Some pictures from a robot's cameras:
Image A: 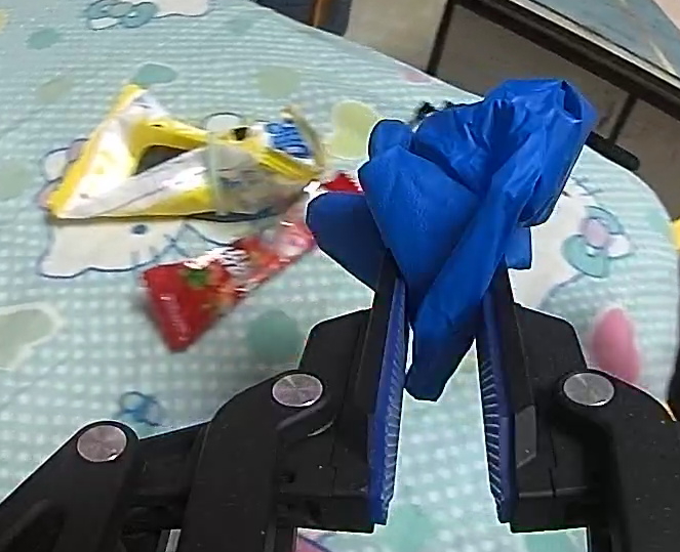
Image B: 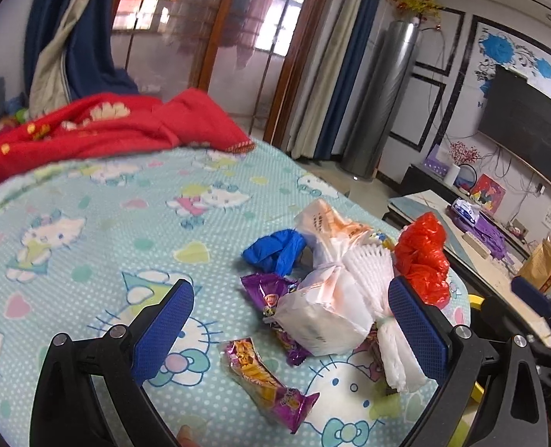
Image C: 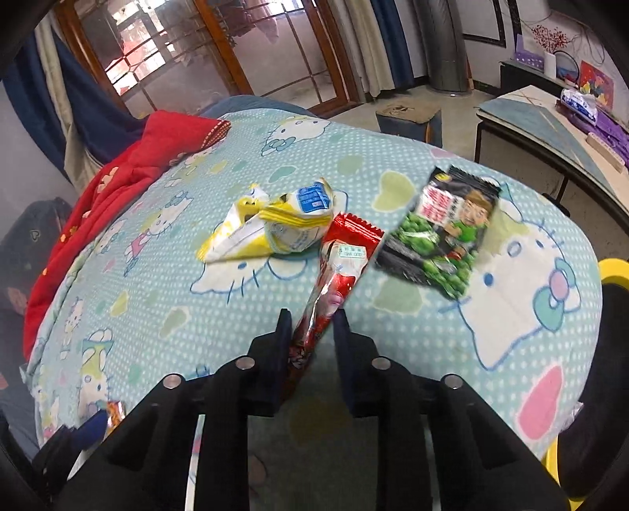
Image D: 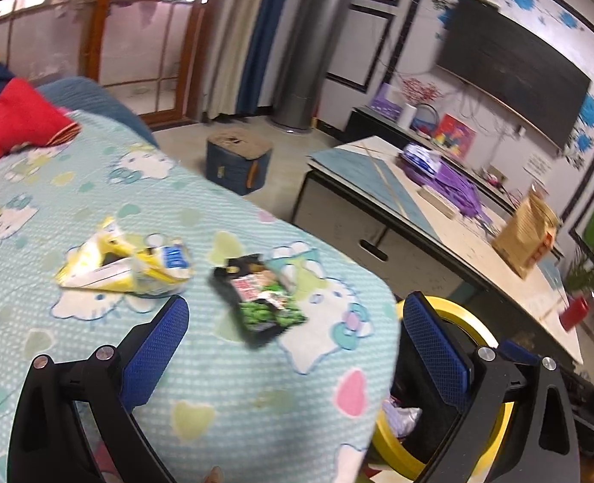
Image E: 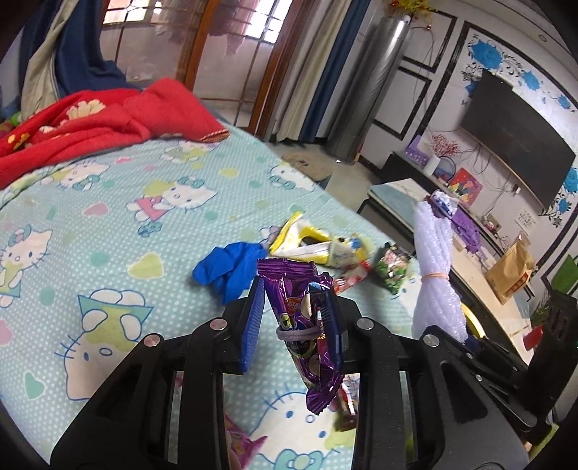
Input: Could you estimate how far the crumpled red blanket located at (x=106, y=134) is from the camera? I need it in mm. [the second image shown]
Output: 329
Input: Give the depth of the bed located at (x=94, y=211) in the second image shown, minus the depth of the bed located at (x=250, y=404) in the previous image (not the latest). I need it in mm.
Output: 94
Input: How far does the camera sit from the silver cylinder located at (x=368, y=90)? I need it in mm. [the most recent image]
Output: 1809
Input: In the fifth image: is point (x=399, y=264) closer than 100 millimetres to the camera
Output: No
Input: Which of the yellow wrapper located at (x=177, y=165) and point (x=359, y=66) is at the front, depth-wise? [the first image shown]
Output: yellow wrapper located at (x=177, y=165)
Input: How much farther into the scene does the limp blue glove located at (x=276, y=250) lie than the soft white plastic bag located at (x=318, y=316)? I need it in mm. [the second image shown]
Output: 80
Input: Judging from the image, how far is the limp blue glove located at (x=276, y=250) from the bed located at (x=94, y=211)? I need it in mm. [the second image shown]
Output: 233
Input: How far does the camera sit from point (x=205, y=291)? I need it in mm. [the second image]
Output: 205
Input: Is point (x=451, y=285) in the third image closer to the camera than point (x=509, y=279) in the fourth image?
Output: Yes
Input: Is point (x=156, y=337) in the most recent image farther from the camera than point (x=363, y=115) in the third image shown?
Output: No
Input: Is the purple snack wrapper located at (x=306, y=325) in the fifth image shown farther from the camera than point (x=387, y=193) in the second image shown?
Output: No
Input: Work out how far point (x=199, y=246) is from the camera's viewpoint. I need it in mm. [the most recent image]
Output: 225
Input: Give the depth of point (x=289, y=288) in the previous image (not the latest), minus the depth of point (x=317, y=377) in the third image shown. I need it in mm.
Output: 107
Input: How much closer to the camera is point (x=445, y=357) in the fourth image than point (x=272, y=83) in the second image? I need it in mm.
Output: 1776
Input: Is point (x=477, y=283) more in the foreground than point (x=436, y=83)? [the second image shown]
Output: Yes
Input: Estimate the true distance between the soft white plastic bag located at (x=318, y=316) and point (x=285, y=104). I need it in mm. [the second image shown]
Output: 2203
